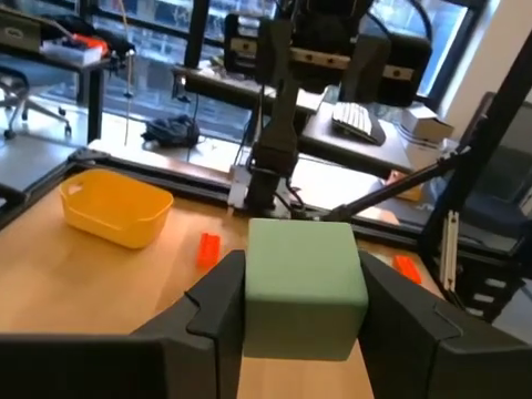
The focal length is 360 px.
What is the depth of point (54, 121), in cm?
301.8
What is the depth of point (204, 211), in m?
0.686
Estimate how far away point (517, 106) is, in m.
0.601
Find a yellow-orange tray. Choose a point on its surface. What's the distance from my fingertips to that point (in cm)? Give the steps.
Where the fingertips would meet: pixel (298, 265), depth ≈ 11.0 cm
Yellow-orange tray: pixel (115, 207), depth ≈ 59.4 cm
Forward = object depth − fingertip depth = 59.4 − 11.0 = 48.4 cm
Right of the fingertips ≈ -25.8 cm
Down from the fingertips ≈ -1.1 cm
Distance = √(forward² + right² + down²) = √(48.4² + (-25.8)² + (-1.1)²) = 54.9 cm
